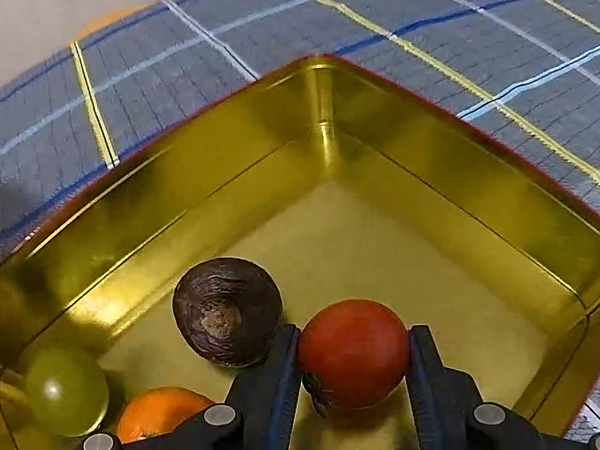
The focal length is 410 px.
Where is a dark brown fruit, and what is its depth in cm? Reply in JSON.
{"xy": [226, 311], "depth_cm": 13.6}
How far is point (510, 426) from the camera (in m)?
0.071
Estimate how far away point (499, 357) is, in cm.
14.9
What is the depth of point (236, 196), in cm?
19.5
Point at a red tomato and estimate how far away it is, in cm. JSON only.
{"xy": [352, 352], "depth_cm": 10.0}
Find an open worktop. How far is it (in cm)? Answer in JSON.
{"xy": [487, 33], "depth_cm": 29.5}
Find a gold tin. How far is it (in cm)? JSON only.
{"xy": [421, 127], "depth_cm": 17.4}
